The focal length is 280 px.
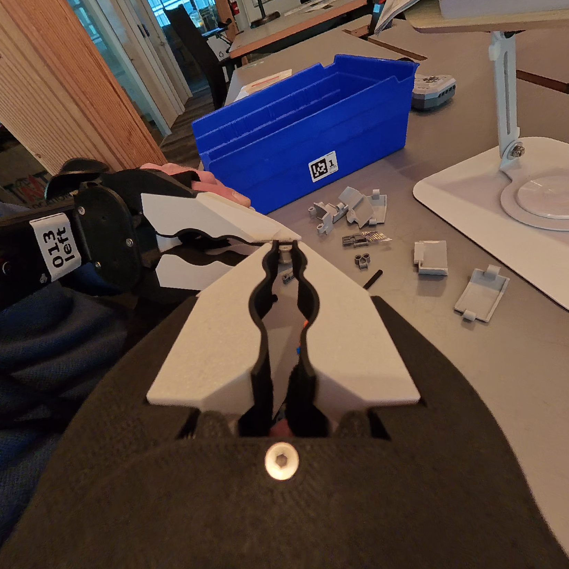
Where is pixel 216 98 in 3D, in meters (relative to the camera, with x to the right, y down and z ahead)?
(-0.453, -1.249, 1.792)

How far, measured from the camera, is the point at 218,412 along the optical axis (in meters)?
0.062

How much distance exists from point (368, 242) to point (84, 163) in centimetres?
56.5

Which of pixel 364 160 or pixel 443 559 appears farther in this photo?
pixel 364 160

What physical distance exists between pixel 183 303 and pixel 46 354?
0.229 meters

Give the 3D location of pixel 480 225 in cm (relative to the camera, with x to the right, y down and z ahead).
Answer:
(19.0, -5.7, 26.5)

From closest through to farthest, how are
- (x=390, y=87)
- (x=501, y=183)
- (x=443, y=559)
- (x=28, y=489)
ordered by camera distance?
(x=443, y=559), (x=28, y=489), (x=501, y=183), (x=390, y=87)

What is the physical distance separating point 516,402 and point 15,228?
31.0cm

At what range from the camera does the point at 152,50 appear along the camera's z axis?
3.992 m

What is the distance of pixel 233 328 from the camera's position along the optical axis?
0.083 meters

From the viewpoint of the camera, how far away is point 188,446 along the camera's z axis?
0.053m

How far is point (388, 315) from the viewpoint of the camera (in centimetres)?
8.8

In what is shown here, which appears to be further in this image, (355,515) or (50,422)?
(50,422)

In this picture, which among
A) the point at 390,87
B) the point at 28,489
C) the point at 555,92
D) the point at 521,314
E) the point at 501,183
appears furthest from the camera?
the point at 555,92

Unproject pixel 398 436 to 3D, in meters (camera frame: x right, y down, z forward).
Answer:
(0.024, 0.031, 0.059)

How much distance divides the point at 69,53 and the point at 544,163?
0.742m

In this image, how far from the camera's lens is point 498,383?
185 millimetres

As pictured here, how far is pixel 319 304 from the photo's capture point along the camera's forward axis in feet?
0.301

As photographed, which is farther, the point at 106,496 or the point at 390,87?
the point at 390,87

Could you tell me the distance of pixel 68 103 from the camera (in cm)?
48.5

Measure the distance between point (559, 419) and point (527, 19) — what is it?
246 millimetres

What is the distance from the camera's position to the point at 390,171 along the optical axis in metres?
0.371

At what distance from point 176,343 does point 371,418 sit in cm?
5.3
